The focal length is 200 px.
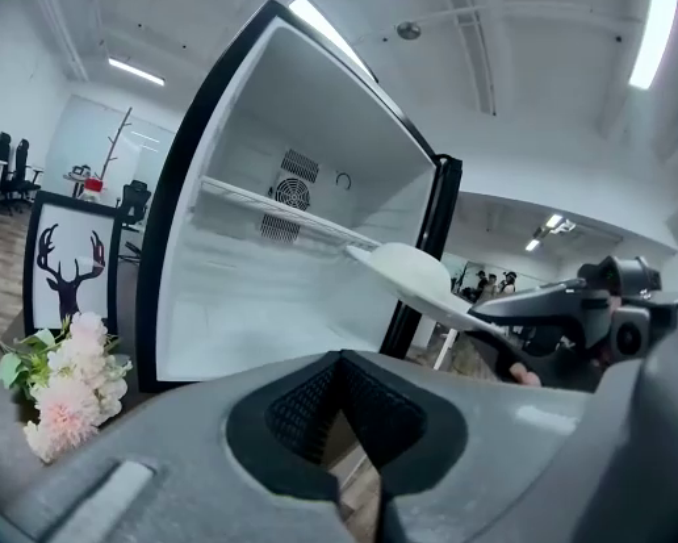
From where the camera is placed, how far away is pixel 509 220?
356.1 cm

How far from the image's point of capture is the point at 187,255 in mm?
314

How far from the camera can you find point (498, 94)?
1495mm

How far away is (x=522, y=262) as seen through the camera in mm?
3531

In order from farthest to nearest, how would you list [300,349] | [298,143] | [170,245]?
[298,143], [300,349], [170,245]

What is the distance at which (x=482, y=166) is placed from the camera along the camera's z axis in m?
1.925

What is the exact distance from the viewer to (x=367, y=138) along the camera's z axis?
1.060 ft

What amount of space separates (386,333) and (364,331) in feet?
0.168

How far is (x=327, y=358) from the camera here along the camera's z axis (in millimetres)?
101

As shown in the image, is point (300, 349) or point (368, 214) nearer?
point (300, 349)

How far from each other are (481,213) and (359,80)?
5038 mm

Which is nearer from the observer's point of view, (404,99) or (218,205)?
(218,205)

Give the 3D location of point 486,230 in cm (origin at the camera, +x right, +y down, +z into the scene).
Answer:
(338.6, -88.2, 384.5)

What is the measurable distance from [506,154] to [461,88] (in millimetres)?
1054

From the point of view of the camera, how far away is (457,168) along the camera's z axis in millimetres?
343

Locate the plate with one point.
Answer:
[443,306]

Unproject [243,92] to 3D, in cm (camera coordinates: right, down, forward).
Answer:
(-15.6, -28.3, 22.9)

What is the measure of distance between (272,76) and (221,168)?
18.6 centimetres
